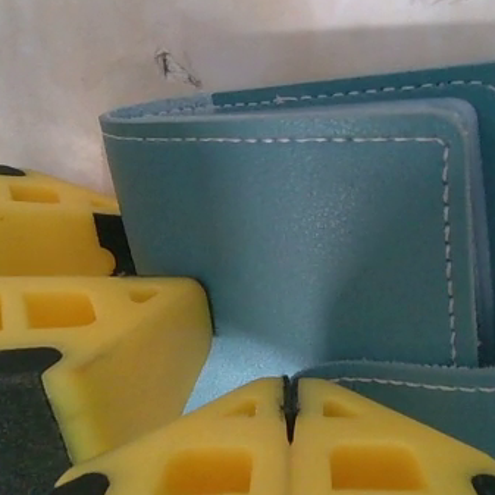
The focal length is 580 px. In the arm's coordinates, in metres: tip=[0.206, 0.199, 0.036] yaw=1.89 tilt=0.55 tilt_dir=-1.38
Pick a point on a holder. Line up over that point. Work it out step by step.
Holder: pixel (290, 232)
Where the gripper would land: (320, 378)
Gap right in the image ~ -0.006 m
Gap up in the image ~ 0.027 m
Image right, in the arm's axes = (cos(yaw), sin(yaw)) = (cos(1.89), sin(1.89)) = (-0.314, 0.949)
Image up, in the arm's axes = (-sin(yaw), cos(yaw)) = (-0.949, -0.314)
Move = gap right * image right + gap up * image up = -0.006 * (-0.314, 0.949) + 0.027 * (-0.949, -0.314) = (-0.024, -0.014) m
Goal = tip + move = (0.206, 0.199) + (-0.024, -0.014) = (0.182, 0.185) m
Distance to move = sqrt((-0.024)**2 + (-0.014)**2) = 0.028 m
Lined up before the move (within 0.02 m)? 0.028 >= 0.02, so no
